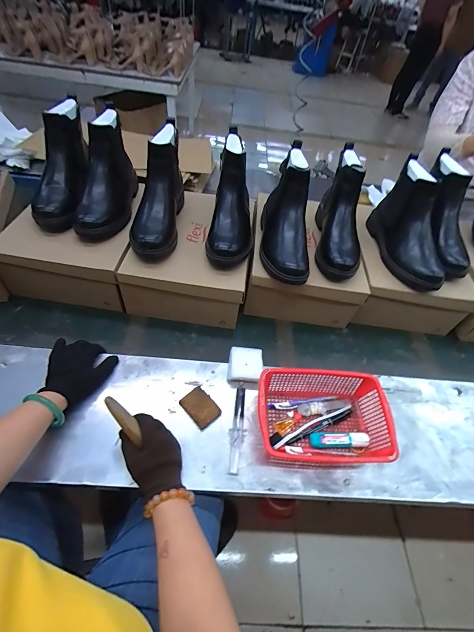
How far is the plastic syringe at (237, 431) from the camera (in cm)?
53.7
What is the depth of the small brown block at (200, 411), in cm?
55.1
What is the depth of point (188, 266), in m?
0.67
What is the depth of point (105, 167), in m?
0.60
